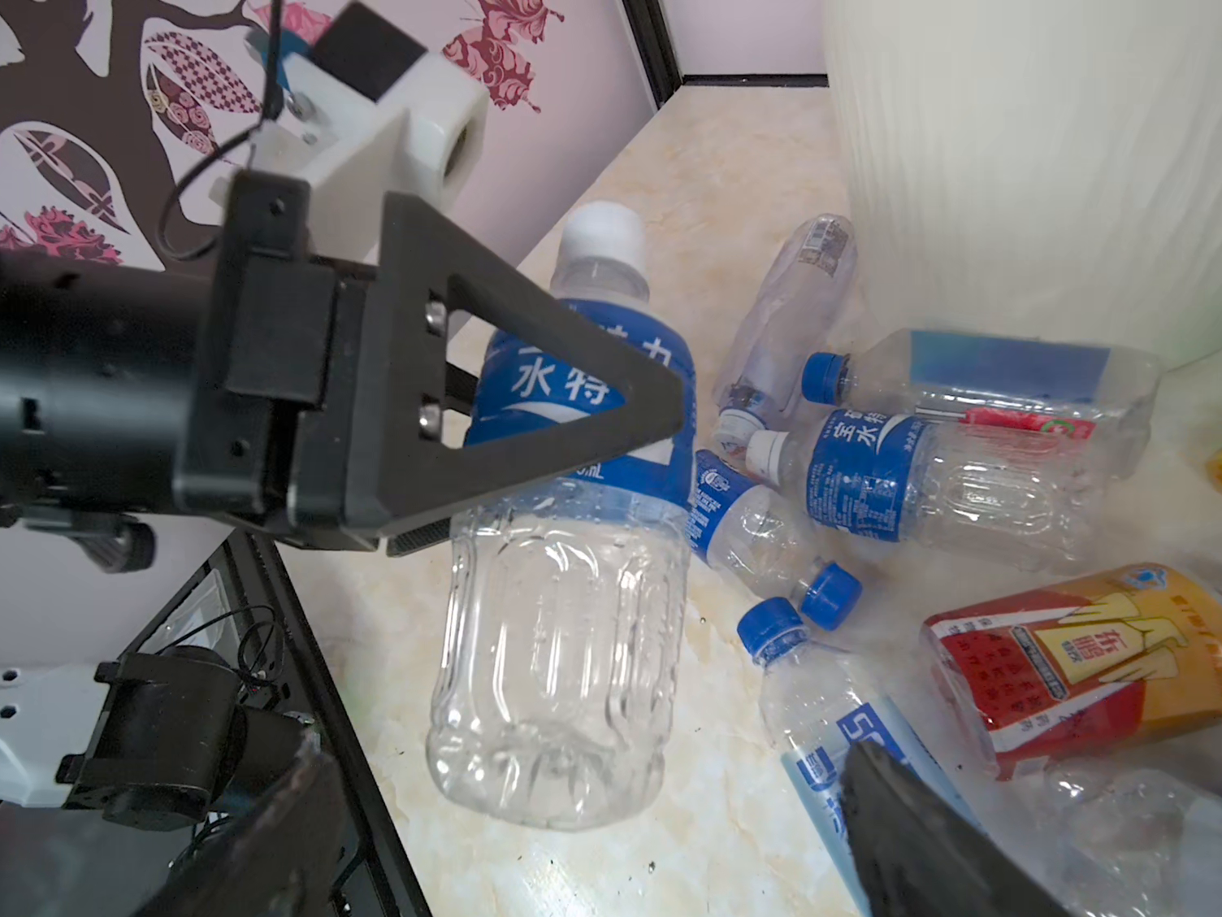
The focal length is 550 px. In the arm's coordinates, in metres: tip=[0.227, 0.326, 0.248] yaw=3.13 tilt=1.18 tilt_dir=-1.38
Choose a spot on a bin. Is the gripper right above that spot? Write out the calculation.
Bin: pixel (1099, 169)
Going straight down, the gripper lands at: (799, 867)
Offset right in the image ≈ 0.186 m
Offset up in the image ≈ 0.197 m
Image right, in the arm's axes = (cos(yaw), sin(yaw)) = (cos(3.13), sin(3.13)) = (-1.000, 0.012)
Image up, in the arm's axes = (-sin(yaw), cos(yaw)) = (-0.012, -1.000)
Move = offset right × image right + offset up × image up = 0.186 × (-1.000, 0.012) + 0.197 × (-0.012, -1.000) = (-0.188, -0.195) m
New position = tip + move = (0.227, 0.326) + (-0.188, -0.195) = (0.039, 0.131) m
Length of the move = √((-0.188)² + (-0.195)²) = 0.271 m
Lined up (within 0.02 m)? 0.271 ≥ 0.02, so no
